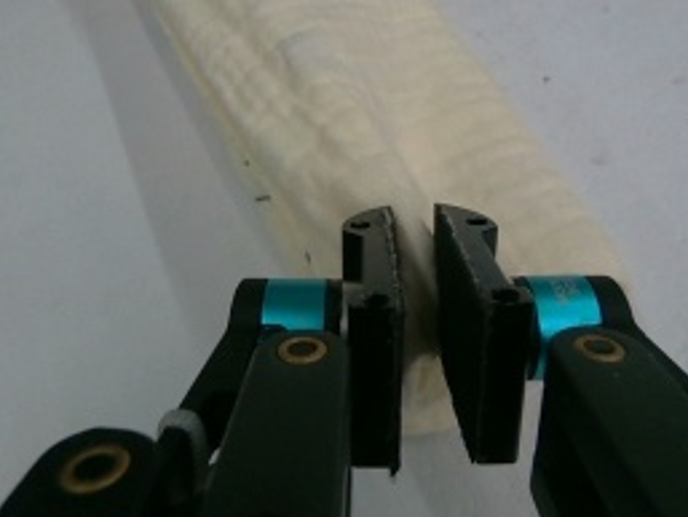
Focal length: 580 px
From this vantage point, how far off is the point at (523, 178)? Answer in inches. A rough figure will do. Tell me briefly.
Looking through the camera, the point at (523, 178) is about 6 inches away.
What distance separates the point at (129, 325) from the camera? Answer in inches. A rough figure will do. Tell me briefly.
The point at (129, 325) lies at roughly 6 inches from the camera.
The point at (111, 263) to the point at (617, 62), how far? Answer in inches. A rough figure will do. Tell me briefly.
The distance of the point at (111, 263) from the point at (617, 62) is about 6 inches.
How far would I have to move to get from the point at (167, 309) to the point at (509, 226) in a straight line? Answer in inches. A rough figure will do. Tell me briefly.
The 3D distance between the point at (167, 309) and the point at (509, 226) comes to 4 inches.
